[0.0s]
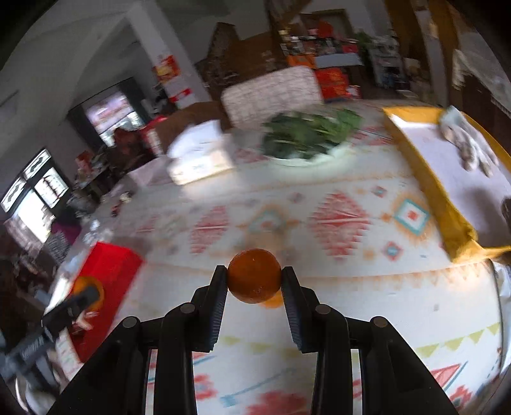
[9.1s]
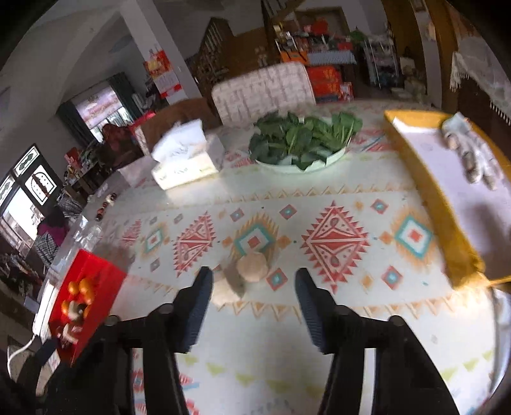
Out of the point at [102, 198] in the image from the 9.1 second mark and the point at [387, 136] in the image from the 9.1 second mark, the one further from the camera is the point at [102, 198] in the image from the 9.1 second mark.
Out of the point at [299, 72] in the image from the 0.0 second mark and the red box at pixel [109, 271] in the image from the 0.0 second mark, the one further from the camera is the point at [299, 72] in the image from the 0.0 second mark.
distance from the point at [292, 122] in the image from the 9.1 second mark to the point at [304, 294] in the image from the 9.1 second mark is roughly 10.9 inches
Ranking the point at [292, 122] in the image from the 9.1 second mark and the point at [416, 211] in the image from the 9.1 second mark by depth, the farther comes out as the point at [292, 122] in the image from the 9.1 second mark.
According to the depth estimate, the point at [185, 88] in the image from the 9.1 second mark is 80.5 inches from the camera.
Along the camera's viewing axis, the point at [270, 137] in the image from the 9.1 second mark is 11.6 inches out.
